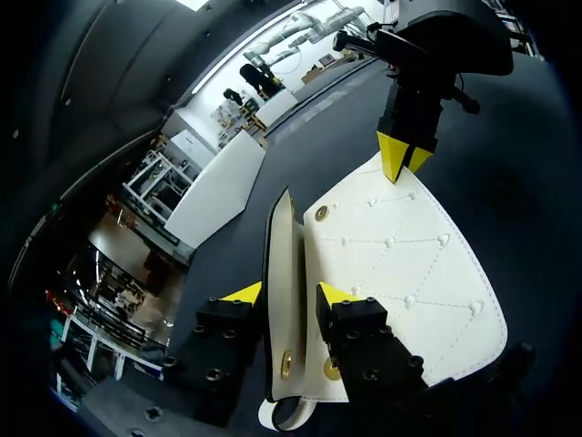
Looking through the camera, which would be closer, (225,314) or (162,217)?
(225,314)

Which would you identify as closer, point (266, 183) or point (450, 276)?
point (450, 276)

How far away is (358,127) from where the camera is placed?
378 millimetres

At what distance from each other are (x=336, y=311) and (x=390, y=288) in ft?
0.16

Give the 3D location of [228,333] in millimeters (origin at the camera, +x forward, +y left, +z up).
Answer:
(70, 27, -51)

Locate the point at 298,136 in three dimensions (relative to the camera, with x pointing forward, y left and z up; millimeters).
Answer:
(642, -29, 288)

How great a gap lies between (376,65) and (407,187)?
969 mm

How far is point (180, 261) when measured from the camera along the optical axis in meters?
3.10

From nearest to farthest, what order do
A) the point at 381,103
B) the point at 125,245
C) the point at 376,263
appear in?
the point at 376,263 < the point at 381,103 < the point at 125,245

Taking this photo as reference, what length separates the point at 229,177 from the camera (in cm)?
52.3

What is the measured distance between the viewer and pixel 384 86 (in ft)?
1.43

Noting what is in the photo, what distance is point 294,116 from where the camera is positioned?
1.04 metres

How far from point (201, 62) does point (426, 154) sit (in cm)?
615.4

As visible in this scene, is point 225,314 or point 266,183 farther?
point 266,183

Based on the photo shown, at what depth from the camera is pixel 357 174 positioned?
19.4cm

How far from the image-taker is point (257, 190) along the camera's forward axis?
549mm

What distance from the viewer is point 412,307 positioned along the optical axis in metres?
0.08

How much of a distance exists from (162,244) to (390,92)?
3.46 metres

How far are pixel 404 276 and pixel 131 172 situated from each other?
4879 mm

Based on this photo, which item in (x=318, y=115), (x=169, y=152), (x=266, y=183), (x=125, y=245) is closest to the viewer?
(x=266, y=183)

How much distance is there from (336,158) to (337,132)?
129 millimetres

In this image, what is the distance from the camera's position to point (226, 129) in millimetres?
5192

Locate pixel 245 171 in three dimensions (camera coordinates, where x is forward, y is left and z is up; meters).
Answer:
(0.609, 0.146, 0.149)
